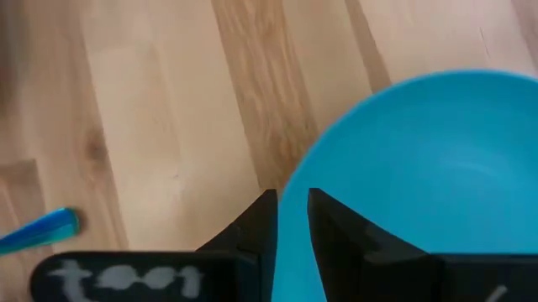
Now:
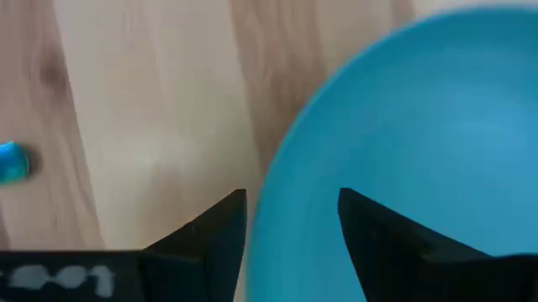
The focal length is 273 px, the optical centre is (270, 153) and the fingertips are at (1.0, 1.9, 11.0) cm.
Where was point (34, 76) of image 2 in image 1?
[80, 153]
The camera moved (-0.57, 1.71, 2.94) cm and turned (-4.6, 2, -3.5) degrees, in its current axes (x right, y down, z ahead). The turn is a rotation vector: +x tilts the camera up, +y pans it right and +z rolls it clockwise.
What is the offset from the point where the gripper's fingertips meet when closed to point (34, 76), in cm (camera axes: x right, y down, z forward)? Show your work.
Match in image 1: (80, 153)
Lens distortion: small
Without the rotation = (80, 153) rotated by (4.6, -2, 3.5) degrees = (66, 118)
Shift in y = 118 − 76 = 42 px
Pixels from centre = 118 − 153 = -35 px
Depth = (focal length × move down − pixels from centre × move ahead) ÷ shift = (273 × 1.71 − (-35) × 2.94) ÷ 42 = (466.83 − (-102.9)) ÷ 42 = 569.73 ÷ 42 = 13.6 cm
Right of the camera ≈ -12.0 cm
Down from the camera ≈ -3.9 cm
Offset = (right, down, depth) − fingertips = (-12.0, -3.9, 13.6) − (1.0, 1.9, 11.0) = (-13.0, -5.8, 2.6) cm
Is that point where the fingertips would close? no
